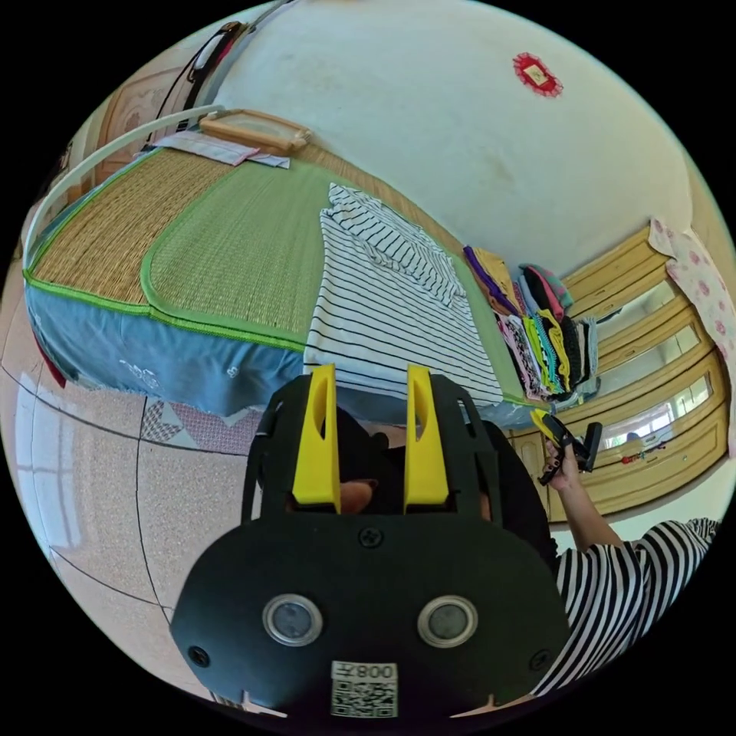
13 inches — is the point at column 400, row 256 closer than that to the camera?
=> Nope
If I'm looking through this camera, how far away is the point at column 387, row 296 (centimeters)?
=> 61.0 centimeters
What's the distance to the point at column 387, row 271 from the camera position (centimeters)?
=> 67.7 centimeters
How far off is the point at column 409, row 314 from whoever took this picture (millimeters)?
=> 639 millimeters
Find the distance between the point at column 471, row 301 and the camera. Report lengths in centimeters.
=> 108.5 centimeters
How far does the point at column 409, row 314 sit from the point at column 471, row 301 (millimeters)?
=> 669 millimeters
